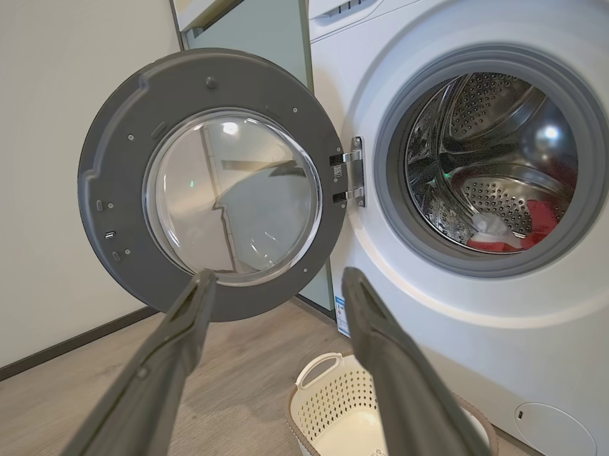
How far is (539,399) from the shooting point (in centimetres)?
50.1

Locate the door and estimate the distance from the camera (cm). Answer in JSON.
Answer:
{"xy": [118, 190], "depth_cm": 42.7}

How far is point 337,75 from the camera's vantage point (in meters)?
0.57

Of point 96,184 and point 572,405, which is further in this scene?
point 572,405

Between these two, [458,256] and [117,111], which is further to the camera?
[458,256]

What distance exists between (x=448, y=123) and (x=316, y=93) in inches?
14.51

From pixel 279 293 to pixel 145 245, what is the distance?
0.886ft

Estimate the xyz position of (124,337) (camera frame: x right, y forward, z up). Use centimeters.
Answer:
(-61.5, 99.2, -37.6)

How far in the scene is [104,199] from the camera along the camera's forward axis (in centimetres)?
42.1

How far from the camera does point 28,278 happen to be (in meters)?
0.85

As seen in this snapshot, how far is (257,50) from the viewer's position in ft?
2.32

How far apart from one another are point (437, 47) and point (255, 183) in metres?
0.34

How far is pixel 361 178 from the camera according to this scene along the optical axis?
0.63 meters

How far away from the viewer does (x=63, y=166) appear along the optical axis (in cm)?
85.1

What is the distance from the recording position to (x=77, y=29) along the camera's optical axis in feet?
2.58

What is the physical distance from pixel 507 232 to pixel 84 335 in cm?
126.4

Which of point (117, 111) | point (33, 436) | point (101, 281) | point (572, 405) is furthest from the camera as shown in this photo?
point (101, 281)

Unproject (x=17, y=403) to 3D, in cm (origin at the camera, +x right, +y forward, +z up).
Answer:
(-78.6, 74.5, -48.4)
